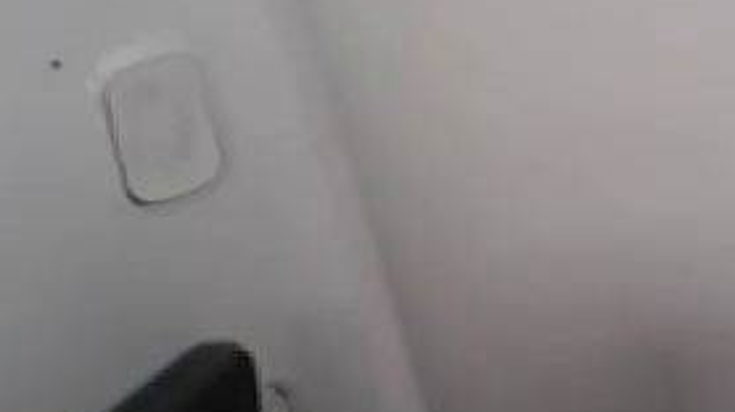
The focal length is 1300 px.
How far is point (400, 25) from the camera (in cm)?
18.4
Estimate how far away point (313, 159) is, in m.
0.145
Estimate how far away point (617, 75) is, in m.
0.178
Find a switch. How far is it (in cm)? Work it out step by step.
Location: (167, 146)
Opposite edges: (115, 140), (210, 118)
Size in pixels = sqrt((210 - 115)**2 + (140 - 118)**2) = 98 px
Actual size ~ 1.1 cm
Distance from the camera = focal length * actual size / size in pixels = 1300 * 1.1 / 98 = 14.6 cm
